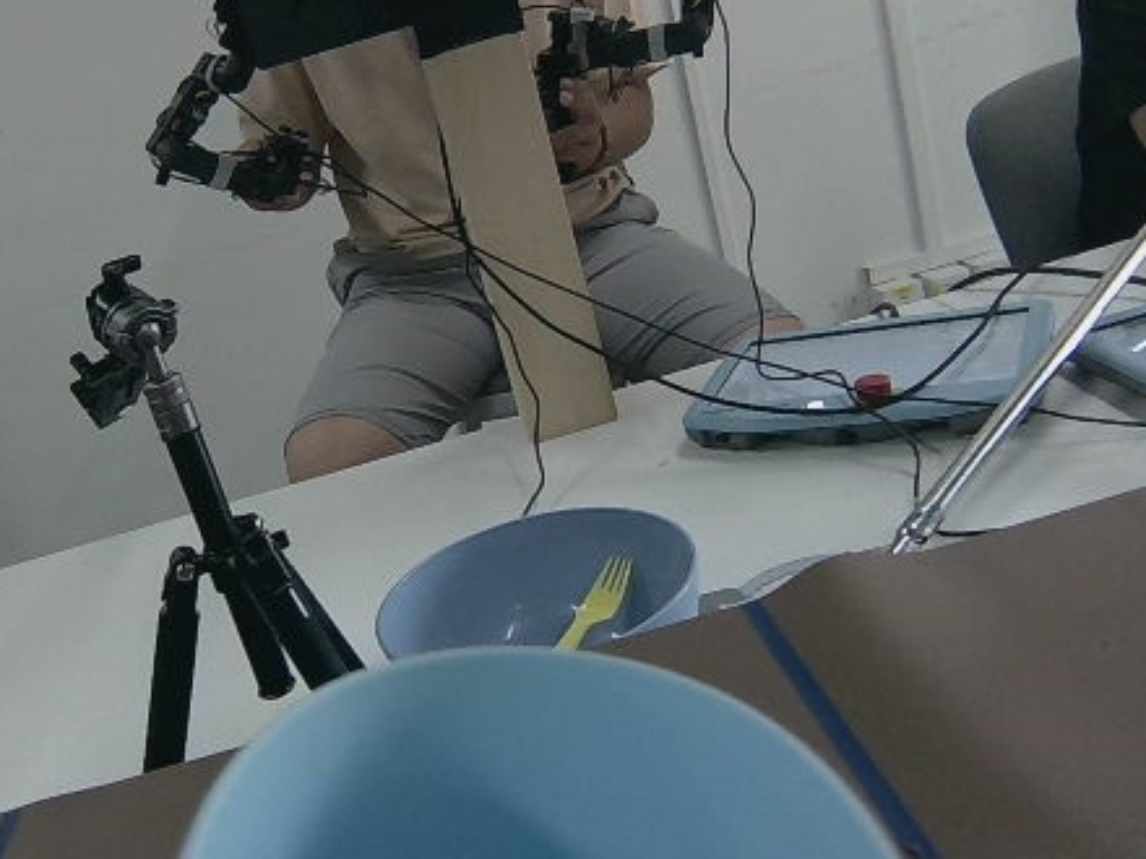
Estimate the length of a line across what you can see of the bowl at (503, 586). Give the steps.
Real span ~ 19.0 cm
Opposite edges: (392, 588), (696, 571)
Span in pixels = sqrt((696 - 392)**2 + (588 - 571)**2) = 304 px
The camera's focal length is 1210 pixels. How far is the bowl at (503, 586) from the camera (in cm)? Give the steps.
Depth = focal length * real span / span in pixels = 1210 * 19.0 / 304 = 75.6 cm
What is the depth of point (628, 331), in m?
1.454
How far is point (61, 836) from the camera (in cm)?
59.9
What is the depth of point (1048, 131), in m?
1.587
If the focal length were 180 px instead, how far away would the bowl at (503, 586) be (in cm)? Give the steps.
Depth = focal length * real span / span in pixels = 180 * 19.0 / 304 = 11.2 cm
